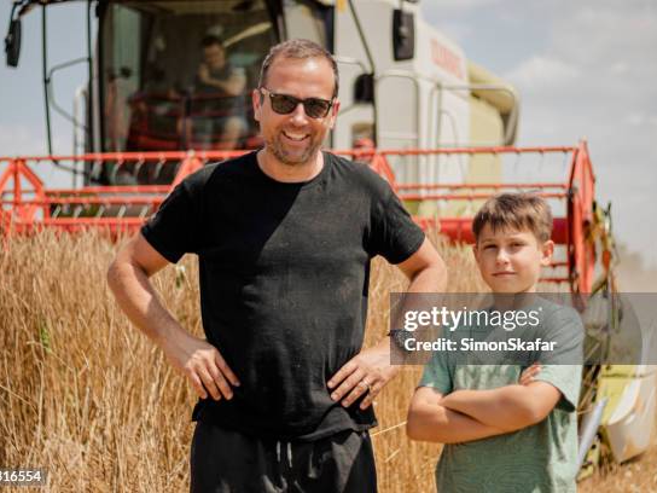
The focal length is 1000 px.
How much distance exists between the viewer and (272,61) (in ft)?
7.87

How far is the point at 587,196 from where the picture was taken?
6.15 meters

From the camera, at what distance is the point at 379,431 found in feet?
13.6

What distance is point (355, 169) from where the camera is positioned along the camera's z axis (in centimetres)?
247

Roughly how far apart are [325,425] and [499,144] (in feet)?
37.1

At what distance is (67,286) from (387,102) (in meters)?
5.76

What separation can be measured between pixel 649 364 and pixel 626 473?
2.46ft

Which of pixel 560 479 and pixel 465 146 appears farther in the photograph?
pixel 465 146

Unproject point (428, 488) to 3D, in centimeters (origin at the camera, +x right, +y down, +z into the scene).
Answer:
(44, 106, 436)

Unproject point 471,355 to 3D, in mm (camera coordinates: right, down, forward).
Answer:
(349, 267, 2439)

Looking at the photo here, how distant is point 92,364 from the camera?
4.08m

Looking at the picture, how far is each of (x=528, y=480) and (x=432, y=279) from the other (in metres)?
0.54

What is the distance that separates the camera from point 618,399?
558cm

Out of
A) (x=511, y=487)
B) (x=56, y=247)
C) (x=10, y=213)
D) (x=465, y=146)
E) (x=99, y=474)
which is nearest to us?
(x=511, y=487)

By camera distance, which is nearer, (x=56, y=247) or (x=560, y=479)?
(x=560, y=479)

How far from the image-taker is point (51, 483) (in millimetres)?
3618

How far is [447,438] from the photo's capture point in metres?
2.37

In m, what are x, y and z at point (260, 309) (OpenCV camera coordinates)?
(-0.16, 0.15, 2.33)

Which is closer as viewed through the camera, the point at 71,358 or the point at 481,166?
the point at 71,358

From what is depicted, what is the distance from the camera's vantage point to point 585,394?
17.2 feet

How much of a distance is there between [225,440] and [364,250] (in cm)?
56

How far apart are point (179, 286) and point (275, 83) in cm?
217

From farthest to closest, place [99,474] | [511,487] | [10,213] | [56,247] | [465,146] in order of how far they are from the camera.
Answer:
1. [465,146]
2. [10,213]
3. [56,247]
4. [99,474]
5. [511,487]
